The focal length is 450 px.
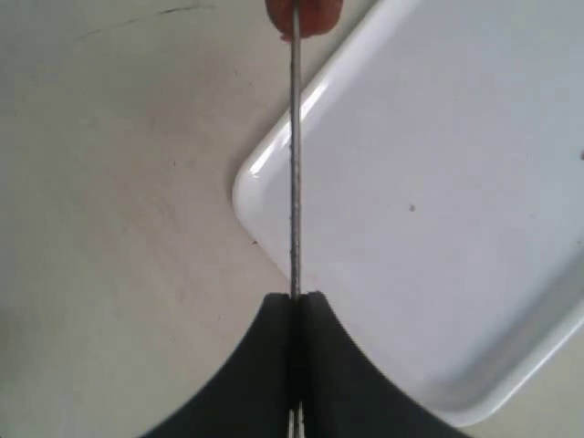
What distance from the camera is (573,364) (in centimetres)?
19.7

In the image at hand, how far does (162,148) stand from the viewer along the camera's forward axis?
351mm

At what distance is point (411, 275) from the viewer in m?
0.24

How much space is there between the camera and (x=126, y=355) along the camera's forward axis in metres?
0.32

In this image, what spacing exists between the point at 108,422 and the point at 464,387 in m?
0.24

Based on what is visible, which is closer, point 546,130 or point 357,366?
point 357,366

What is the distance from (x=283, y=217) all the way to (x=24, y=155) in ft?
0.98

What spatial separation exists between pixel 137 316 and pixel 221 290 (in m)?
0.07

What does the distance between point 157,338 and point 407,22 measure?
26.1cm

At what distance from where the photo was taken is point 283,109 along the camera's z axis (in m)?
0.30

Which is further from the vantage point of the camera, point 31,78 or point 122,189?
point 31,78

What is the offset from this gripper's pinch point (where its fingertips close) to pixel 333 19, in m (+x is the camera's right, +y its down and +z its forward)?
(0.009, -0.078, -0.010)

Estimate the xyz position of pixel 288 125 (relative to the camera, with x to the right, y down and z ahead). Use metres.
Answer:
(-0.001, -0.050, 0.295)

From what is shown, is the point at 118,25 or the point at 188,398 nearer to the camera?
the point at 188,398

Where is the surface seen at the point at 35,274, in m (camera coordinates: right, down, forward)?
(-0.217, 0.062, 0.386)

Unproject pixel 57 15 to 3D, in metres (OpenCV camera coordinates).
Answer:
(-0.243, -0.192, 0.472)

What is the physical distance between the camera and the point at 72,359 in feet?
1.12

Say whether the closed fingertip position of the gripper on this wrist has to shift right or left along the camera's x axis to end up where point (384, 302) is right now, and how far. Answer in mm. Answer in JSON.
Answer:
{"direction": "right", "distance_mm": 49}

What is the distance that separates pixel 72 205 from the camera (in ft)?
1.26

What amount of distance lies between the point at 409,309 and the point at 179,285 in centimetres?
15.8

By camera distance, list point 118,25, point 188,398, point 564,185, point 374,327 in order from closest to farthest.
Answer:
point 564,185
point 374,327
point 188,398
point 118,25

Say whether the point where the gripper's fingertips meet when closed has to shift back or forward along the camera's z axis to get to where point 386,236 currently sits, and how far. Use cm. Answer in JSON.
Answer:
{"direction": "forward", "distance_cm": 12.9}

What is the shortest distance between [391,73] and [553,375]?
17.9cm

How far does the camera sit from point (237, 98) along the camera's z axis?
32.8cm

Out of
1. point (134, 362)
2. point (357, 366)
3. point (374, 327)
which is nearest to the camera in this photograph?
point (357, 366)

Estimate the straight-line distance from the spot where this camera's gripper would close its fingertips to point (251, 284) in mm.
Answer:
166

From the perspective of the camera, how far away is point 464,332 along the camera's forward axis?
220 mm
